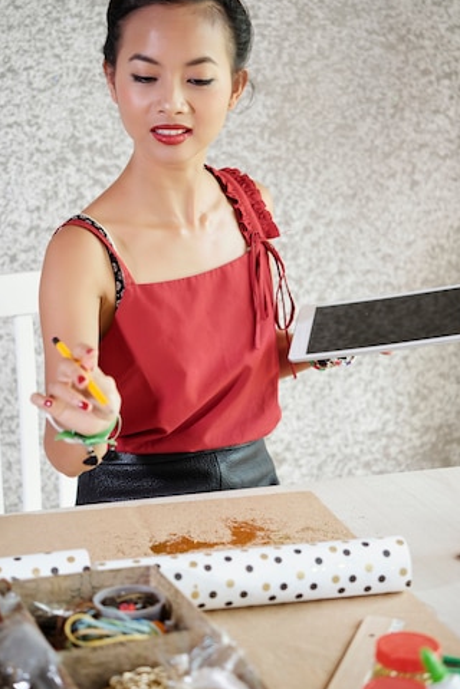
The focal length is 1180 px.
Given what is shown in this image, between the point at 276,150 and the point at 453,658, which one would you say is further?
the point at 276,150

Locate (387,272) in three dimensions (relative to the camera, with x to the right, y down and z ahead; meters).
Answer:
(0.40, -0.18, 2.97)

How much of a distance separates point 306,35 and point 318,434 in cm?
100

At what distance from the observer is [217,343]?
1659mm

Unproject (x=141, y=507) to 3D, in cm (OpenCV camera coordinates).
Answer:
(-11, 20, 141)

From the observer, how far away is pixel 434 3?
2.86 metres

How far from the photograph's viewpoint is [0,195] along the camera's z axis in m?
2.61

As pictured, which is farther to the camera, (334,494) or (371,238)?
(371,238)

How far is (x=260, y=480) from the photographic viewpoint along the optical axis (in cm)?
171

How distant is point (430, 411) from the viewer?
3131 mm

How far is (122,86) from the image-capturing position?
157 centimetres

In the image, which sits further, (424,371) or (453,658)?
(424,371)

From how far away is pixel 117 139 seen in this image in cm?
267

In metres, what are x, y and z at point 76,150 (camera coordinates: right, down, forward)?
(-0.35, -0.44, 2.64)

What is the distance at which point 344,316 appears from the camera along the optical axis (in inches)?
59.9

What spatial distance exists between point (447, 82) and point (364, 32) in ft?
0.86

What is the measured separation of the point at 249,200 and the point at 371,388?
4.30 feet

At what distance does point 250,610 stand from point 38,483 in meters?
0.77

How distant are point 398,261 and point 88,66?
926 millimetres

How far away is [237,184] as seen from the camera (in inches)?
72.7

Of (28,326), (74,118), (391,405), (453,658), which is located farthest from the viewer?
(391,405)

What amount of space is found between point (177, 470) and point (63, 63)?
1289mm

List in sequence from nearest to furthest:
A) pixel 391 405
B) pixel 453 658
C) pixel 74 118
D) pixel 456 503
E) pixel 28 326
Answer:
pixel 453 658, pixel 456 503, pixel 28 326, pixel 74 118, pixel 391 405
